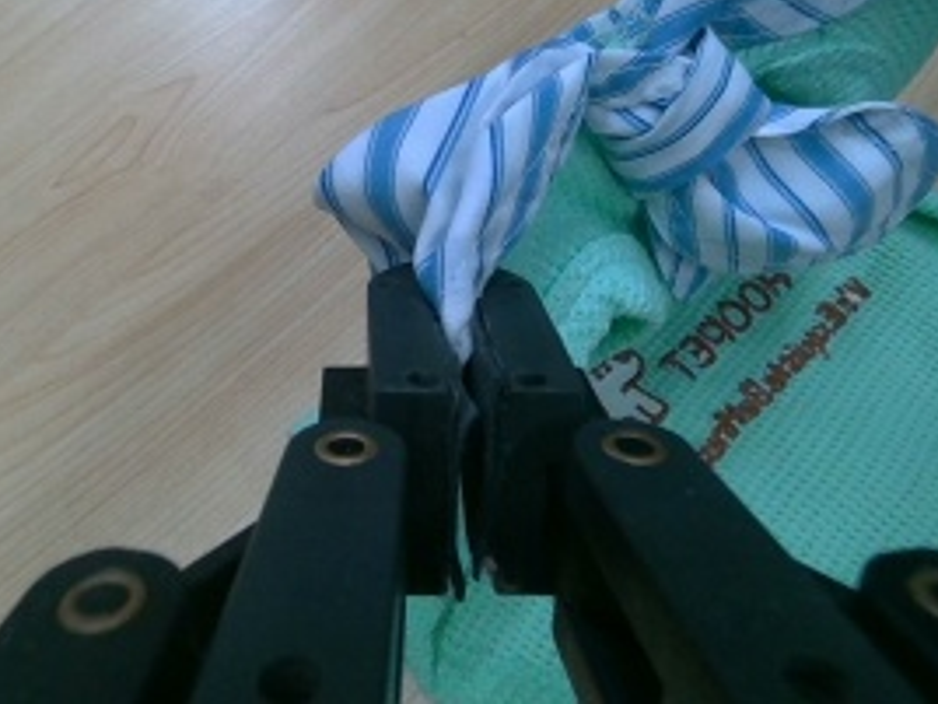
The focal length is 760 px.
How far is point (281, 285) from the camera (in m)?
0.22
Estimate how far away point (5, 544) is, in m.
0.19
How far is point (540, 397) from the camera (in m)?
0.07
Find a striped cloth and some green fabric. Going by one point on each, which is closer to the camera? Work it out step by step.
Striped cloth: pixel (775, 187), depth ≈ 11.1 cm
Green fabric: pixel (918, 443), depth ≈ 17.6 cm
Compare the depths: 11.1 < 17.6
Answer: striped cloth
